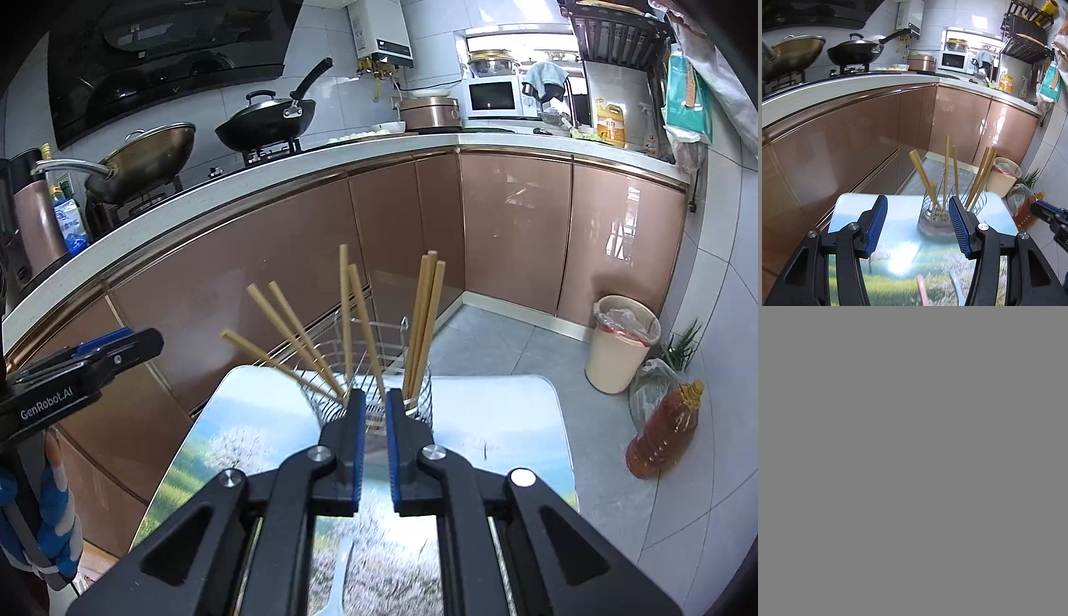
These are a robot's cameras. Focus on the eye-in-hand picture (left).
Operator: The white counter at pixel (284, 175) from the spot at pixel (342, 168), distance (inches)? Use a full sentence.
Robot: A straight line from the white counter at pixel (284, 175) to the spot at pixel (342, 168) would be 6.3 in long.
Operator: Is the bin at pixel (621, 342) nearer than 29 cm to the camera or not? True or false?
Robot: false
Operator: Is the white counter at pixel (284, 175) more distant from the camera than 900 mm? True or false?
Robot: false
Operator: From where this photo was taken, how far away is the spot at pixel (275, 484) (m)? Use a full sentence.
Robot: Measured from the camera, the spot at pixel (275, 484) is 0.064 m away.
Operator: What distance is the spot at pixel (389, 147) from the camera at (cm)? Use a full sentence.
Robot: The spot at pixel (389, 147) sits 68.2 cm from the camera.
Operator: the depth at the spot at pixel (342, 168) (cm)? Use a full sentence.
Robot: Looking through the camera, the spot at pixel (342, 168) is about 60.4 cm away.
